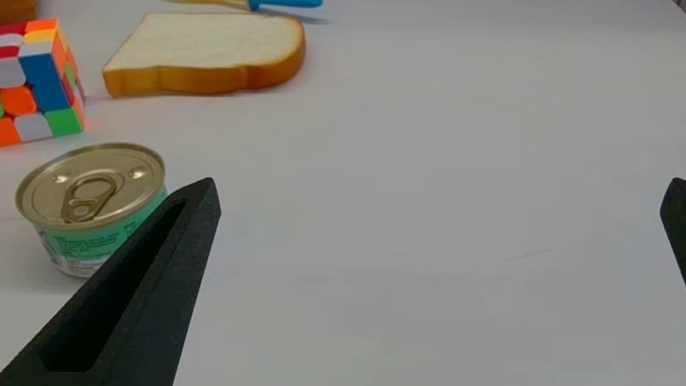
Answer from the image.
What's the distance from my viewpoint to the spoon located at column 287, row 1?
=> 0.591 metres
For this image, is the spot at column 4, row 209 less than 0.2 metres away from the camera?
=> nope
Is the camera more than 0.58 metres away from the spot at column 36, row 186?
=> nope
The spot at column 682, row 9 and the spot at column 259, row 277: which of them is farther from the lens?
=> the spot at column 682, row 9
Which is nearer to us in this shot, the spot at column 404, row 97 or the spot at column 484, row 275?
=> the spot at column 484, row 275
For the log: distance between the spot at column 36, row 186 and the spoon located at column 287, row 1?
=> 0.349 metres
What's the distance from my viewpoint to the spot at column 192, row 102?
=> 0.472 metres
